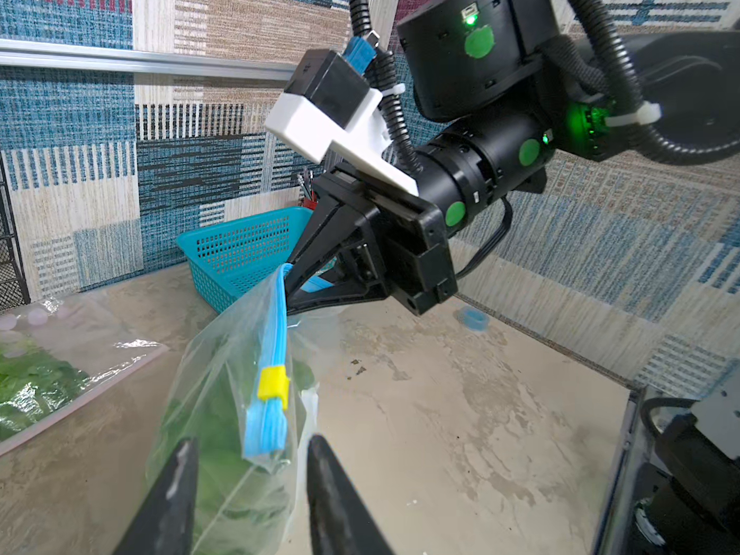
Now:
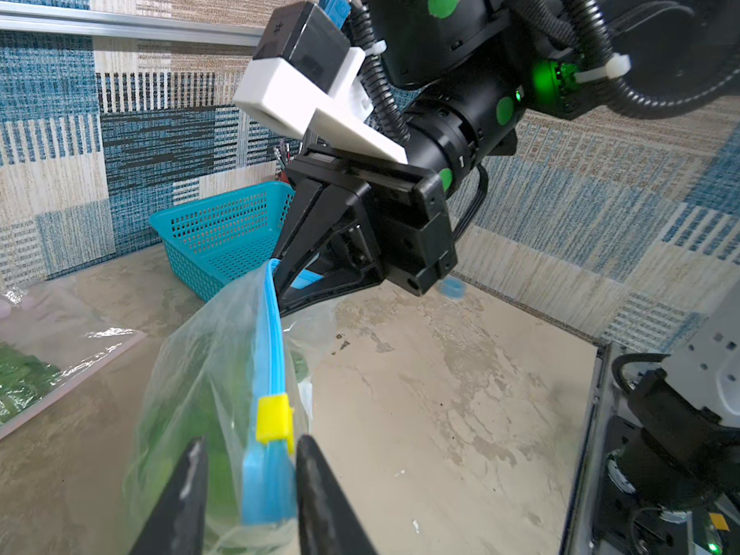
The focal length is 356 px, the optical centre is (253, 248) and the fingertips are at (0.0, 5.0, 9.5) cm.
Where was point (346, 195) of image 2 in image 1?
[356, 216]
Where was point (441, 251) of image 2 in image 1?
[439, 278]
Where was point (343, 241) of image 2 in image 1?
[352, 256]
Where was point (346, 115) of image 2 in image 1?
[361, 147]
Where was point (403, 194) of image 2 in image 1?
[407, 222]
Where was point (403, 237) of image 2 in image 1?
[405, 261]
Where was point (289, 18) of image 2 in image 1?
[315, 62]
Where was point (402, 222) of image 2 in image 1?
[404, 247]
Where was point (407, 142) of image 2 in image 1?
[420, 174]
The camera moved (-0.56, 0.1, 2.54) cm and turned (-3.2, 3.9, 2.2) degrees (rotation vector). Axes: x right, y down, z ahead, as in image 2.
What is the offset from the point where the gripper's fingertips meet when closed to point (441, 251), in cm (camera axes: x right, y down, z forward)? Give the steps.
Same point in image 1: (439, 278)
Lens distortion: small
With the camera's turn undone = (439, 278) rotated by (3.2, -3.9, -2.2) degrees = (409, 251)
Disparity in x = 409 - 441 = -32 px
Pixels from centre = 409 - 253 = 156 px
Depth = (focal length * move right - pixels from centre * move ahead) / disparity = (356 * (-0.56) - 156 * 2.54) / (-32) = (-199.36 - 396.24) / (-32) = -595.6 / (-32) = 18.6 cm
Right of the camera = (x - centre x) * depth / focal length = (441 - 253) * 18.6 / 356 = 9.8 cm
Down from the camera = (y - centre y) * depth / focal length = (251 - 248) * 18.6 / 356 = 0.2 cm
From the fingertips = (right, down, depth) - fingertips = (9.8, 0.2, 18.6) - (0.0, 5.0, 9.5) = (9.8, -4.8, 9.1) cm
Between the fingers? no
